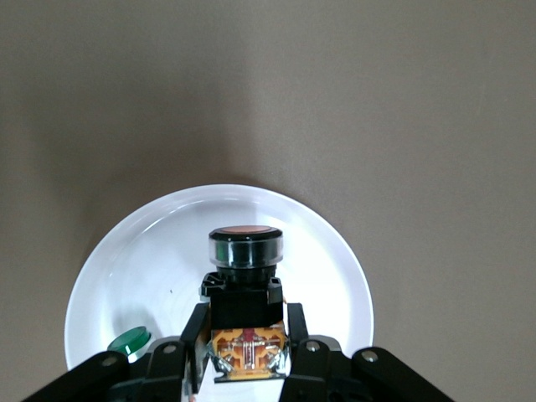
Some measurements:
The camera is 20.5 cm above the work surface.
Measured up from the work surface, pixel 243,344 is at 7.0 cm.
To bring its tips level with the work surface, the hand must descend 4.8 cm.
